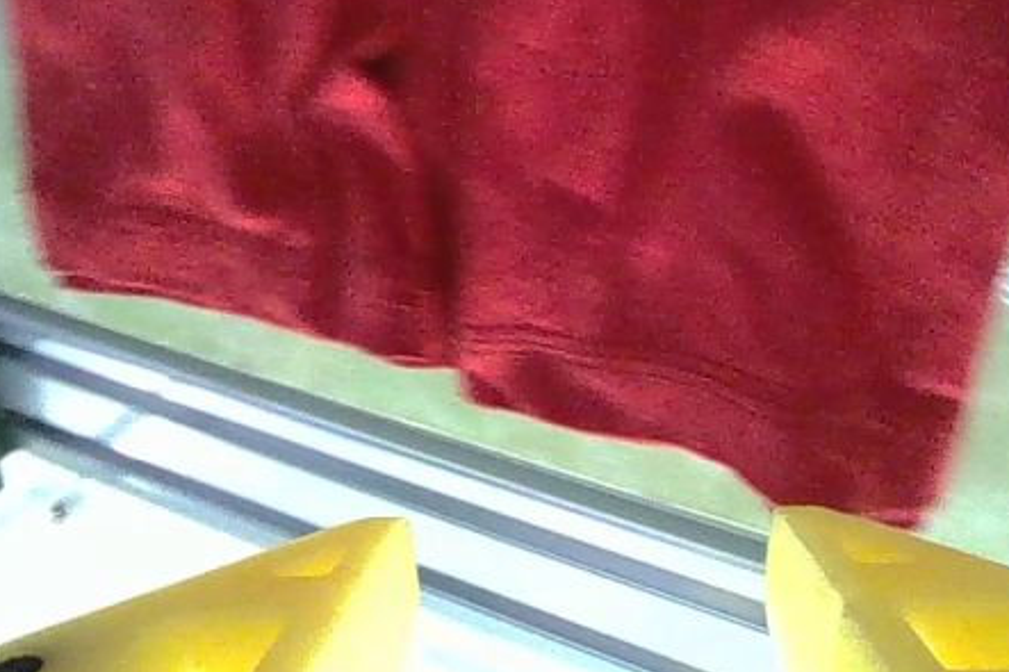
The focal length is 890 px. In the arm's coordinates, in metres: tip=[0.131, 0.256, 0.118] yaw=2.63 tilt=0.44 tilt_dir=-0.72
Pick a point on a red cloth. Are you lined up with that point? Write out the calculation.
Red cloth: at (572, 33)
Spot straight below the gripper: (791, 236)
Gap right in the image ≈ -0.047 m
Gap up in the image ≈ 0.038 m
Image right, in the arm's axes = (cos(yaw), sin(yaw)) = (cos(2.63), sin(2.63)) = (-0.872, 0.490)
Image up, in the arm's axes = (-sin(yaw), cos(yaw)) = (-0.490, -0.872)
Move = gap right × image right + gap up × image up = -0.047 × (-0.872, 0.490) + 0.038 × (-0.490, -0.872) = (0.022, -0.056) m
Target = tip + move = (0.131, 0.256) + (0.022, -0.056) = (0.153, 0.200) m
Length of the move = √(0.022² + (-0.056)²) = 0.060 m
Lined up (within 0.02 m)? 0.060 ≥ 0.02, so no
